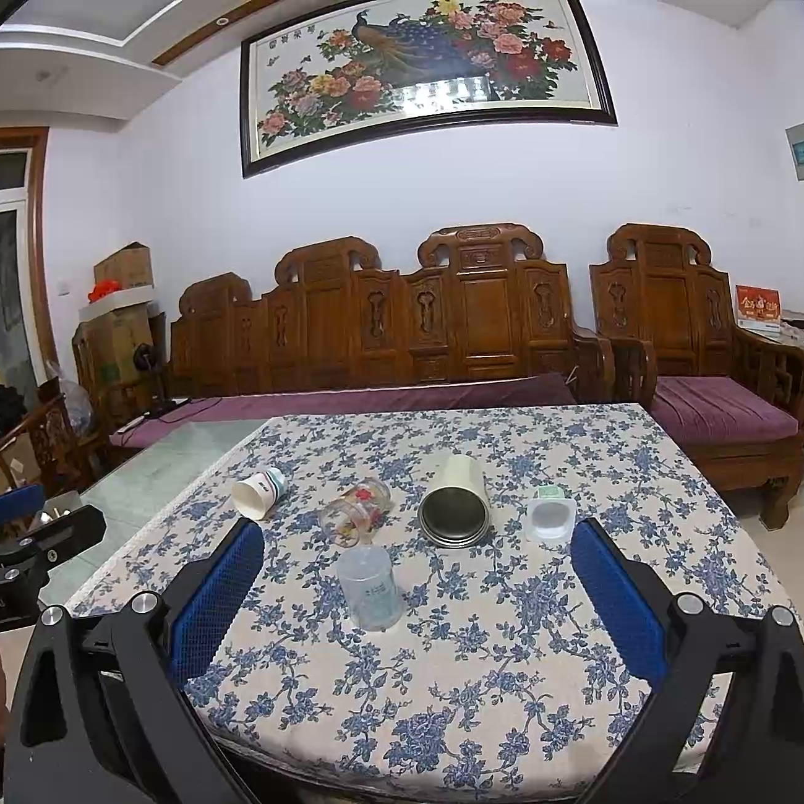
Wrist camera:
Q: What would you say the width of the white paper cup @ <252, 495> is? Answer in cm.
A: Roughly 6.0 centimeters.
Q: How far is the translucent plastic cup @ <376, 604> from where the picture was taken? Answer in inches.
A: Roughly 13.5 inches.
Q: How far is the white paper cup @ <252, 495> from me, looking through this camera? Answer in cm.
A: Roughly 56.1 centimeters.
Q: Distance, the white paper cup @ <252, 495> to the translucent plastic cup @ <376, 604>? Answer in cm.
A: Roughly 31.8 centimeters.
